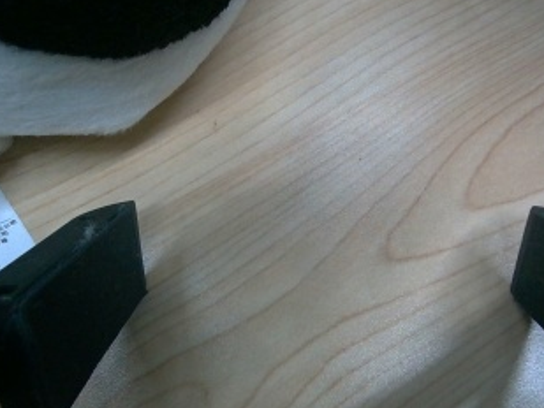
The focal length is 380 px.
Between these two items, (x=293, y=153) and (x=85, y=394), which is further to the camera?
(x=293, y=153)

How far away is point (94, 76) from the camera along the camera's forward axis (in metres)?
0.078

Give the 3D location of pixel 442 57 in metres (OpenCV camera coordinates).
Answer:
(0.058, -0.050, 0.126)

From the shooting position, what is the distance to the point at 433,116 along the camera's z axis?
0.116 metres

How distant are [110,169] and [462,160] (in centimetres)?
10.3

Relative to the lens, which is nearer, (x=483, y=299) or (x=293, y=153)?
(x=483, y=299)

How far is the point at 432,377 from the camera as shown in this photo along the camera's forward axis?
86 mm

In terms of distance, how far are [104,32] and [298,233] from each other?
63mm

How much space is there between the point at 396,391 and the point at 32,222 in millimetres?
103

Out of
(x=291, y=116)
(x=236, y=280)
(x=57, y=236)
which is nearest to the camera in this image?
(x=57, y=236)

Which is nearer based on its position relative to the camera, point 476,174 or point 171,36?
point 171,36

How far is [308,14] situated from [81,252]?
0.370ft

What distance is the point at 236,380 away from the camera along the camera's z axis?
0.088 metres

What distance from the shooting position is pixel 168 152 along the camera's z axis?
0.115 metres

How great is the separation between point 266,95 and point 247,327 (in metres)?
0.071

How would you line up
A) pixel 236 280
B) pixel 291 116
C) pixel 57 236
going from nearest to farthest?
1. pixel 57 236
2. pixel 236 280
3. pixel 291 116

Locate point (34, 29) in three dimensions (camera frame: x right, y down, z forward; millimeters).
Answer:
(-39, -29, 64)

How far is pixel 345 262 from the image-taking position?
9.8 cm

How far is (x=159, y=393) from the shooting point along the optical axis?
8.8 cm

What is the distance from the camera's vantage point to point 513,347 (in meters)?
0.088

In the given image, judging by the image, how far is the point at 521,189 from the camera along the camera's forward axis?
10.5cm

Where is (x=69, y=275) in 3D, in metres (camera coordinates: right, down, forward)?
(-0.033, 0.012, 0.065)

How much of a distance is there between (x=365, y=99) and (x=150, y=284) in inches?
3.29
